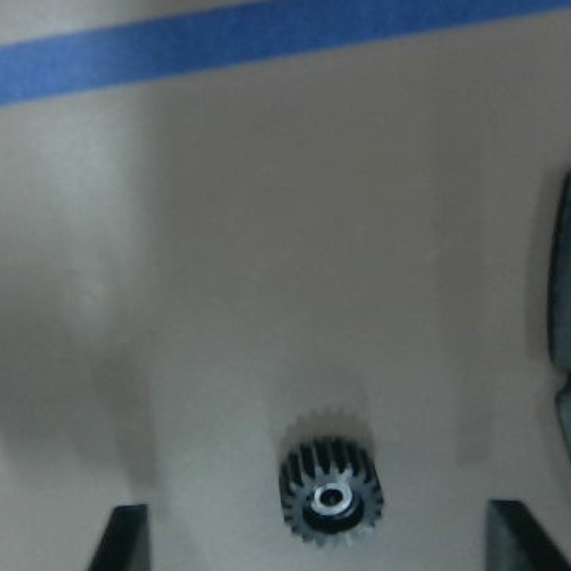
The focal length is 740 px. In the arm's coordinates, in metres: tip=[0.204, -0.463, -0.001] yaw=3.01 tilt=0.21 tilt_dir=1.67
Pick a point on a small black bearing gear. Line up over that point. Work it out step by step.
Small black bearing gear: at (329, 485)
Where the gripper would land: (315, 534)
Gap right in the picture: about 0.002 m
Gap up in the picture: about 0.012 m
Picture right, in the arm's axes = (cos(yaw), sin(yaw)) = (cos(3.01), sin(3.01)) = (-0.991, 0.131)
Picture up, in the arm's axes = (-sin(yaw), cos(yaw)) = (-0.131, -0.991)
Move = gap right * picture right + gap up * picture up = 0.002 * (-0.991, 0.131) + 0.012 * (-0.131, -0.991) = (-0.004, -0.012) m
Goal = tip + move = (0.204, -0.463) + (-0.004, -0.012) = (0.200, -0.475) m
Length of the move = sqrt((-0.004)^2 + (-0.012)^2) = 0.013 m
Lined up to begin with (within 0.02 m)? 0.013 < 0.02, so yes
